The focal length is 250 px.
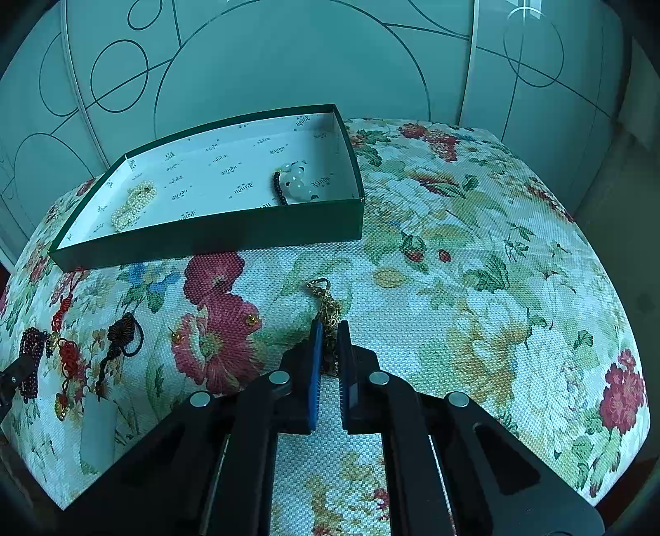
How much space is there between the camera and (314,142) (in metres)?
0.27

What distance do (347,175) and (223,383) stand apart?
0.17m

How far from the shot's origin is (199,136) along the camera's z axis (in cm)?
28.4

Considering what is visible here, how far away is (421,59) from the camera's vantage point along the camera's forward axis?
0.940 ft

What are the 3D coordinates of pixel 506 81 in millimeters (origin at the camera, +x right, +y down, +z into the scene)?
(351, -369, 311)

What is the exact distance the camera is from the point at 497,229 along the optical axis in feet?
0.59

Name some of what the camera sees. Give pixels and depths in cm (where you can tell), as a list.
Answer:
- pearl bracelet (134, 204)
- shallow green box (206, 239): 16.0 cm
- gold chain (326, 299)

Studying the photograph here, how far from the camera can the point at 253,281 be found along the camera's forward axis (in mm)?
157

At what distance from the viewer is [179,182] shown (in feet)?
0.81

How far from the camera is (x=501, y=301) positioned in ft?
0.46

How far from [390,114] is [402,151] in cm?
16.7

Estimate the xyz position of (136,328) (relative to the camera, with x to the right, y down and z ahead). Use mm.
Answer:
(-133, 43, 133)

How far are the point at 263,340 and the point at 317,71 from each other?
381 millimetres

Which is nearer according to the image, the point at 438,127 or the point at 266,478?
the point at 266,478

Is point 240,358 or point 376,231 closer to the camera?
point 240,358

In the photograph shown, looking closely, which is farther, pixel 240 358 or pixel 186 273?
pixel 186 273

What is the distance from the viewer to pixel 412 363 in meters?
0.12

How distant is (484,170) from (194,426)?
33.0 centimetres
